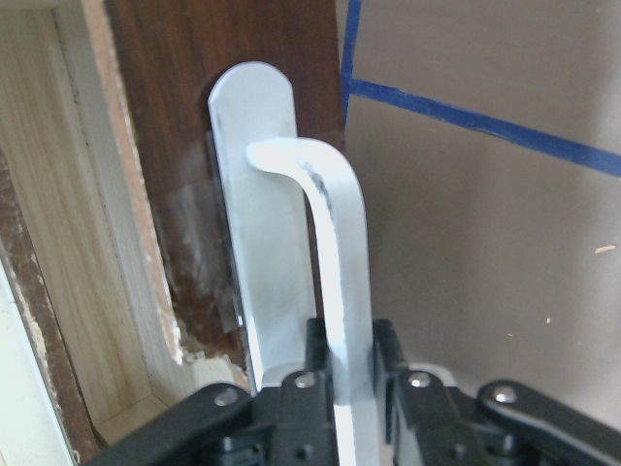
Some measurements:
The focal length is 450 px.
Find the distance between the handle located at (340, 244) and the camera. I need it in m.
I'd estimate 0.121 meters.
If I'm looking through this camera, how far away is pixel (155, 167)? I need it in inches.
Depth: 4.8 inches.
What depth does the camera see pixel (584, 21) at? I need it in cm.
Looks like 19.9 centimeters.
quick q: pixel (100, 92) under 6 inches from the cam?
no
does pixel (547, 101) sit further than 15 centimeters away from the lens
yes
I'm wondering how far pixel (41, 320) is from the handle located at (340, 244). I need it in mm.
Approximately 176 millimeters.
